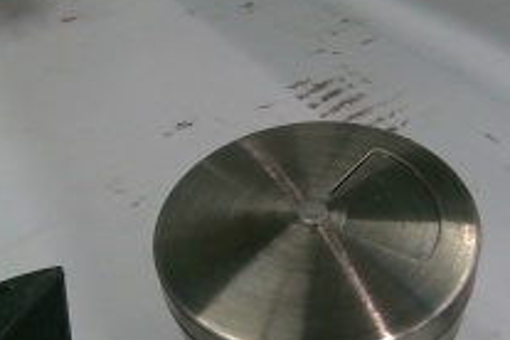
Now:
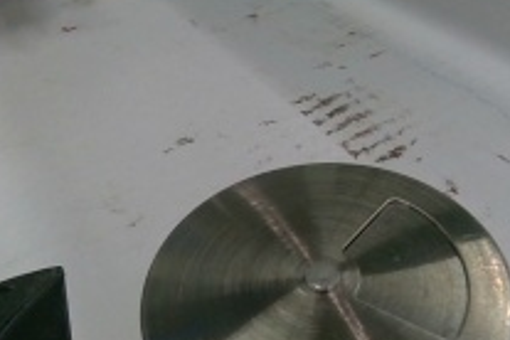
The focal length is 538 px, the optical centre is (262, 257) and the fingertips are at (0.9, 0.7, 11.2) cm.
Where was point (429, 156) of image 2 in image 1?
[419, 136]
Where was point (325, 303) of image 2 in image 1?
[315, 235]
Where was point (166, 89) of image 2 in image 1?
[165, 76]
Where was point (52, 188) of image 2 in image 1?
[57, 171]
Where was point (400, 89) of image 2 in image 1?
[392, 74]
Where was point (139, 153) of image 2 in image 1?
[139, 137]
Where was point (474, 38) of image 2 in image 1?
[463, 24]
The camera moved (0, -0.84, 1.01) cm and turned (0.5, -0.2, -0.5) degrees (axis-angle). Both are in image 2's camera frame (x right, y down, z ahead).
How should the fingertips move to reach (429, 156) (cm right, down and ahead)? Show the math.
Match in image 1: (419, 136)
Lens distortion: small
Without the rotation = (419, 136) rotated by (-0.5, 0.2, 0.5) degrees = (422, 142)
Parallax in y = 142 − 156 = -14 px
Pixels from centre = 142 − 257 = -115 px
Depth = (focal length × move down − pixels from centre × move ahead) / parallax = (538 × (-0.84) − (-115) × 1.01) / (-14) = (-451.92 − (-116.15)) / (-14) = -335.77 / (-14) = 24.0 cm
Right of the camera = (x − centre x) × depth / focal length = (429 − 262) × 24.0 / 538 = 7.4 cm
Down from the camera = (y − centre y) × depth / focal length = (156 − 257) × 24.0 / 538 = -4.5 cm
From the fingertips = (right, down, depth) − fingertips = (7.4, -4.5, 24.0) − (0.9, 0.7, 11.2) = (6.5, -5.2, 12.8) cm
Between the fingers? no
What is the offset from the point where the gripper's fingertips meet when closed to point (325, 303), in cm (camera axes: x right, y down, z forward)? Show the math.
Match in image 1: (315, 235)
Lens distortion: small
Without the rotation = (315, 235) rotated by (-0.5, 0.2, 0.5) degrees = (317, 240)
Parallax in y = 240 − 303 = -63 px
Pixels from centre = 240 − 257 = -17 px
Depth = (focal length × move down − pixels from centre × move ahead) / parallax = (538 × (-0.84) − (-17) × 1.01) / (-63) = (-451.92 − (-17.17)) / (-63) = -434.75 / (-63) = 6.9 cm
Right of the camera = (x − centre x) × depth / focal length = (325 − 262) × 6.9 / 538 = 0.8 cm
Down from the camera = (y − centre y) × depth / focal length = (303 − 257) × 6.9 / 538 = 0.6 cm
From the fingertips = (right, down, depth) − fingertips = (0.8, 0.6, 6.9) − (0.9, 0.7, 11.2) = (-0.1, -0.1, -4.3) cm
Between the fingers? maybe
